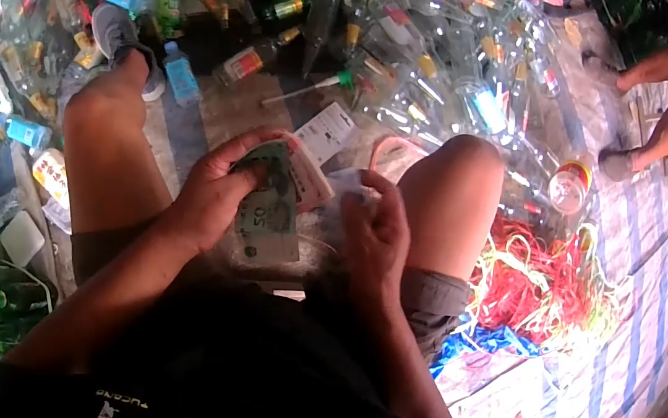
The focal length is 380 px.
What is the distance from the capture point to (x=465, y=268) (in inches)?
18.05

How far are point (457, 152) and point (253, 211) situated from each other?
0.255 meters

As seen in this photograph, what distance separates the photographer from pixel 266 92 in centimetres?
88.9

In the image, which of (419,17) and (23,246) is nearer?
(23,246)

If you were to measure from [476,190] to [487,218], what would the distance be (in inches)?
1.67

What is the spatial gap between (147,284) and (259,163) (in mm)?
174

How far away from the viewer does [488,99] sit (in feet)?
2.921

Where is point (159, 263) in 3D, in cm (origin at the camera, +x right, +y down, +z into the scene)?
(-17.1, 5.7, 35.1)

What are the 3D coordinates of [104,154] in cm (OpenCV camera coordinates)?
(-25.9, -6.0, 37.5)

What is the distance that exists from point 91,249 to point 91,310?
111 mm

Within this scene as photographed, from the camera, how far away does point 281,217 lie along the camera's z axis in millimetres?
403

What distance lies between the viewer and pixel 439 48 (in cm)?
89.6

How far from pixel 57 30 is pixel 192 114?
1.562 feet

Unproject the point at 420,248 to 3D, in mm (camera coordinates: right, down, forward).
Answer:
(105, 47, 447)

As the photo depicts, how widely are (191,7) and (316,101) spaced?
0.429m

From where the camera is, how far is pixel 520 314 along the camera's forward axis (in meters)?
0.935

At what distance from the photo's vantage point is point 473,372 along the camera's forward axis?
946mm

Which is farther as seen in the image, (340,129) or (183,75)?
(340,129)

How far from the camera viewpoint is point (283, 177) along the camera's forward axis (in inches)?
15.55

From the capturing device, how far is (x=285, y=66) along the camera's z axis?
0.898 m
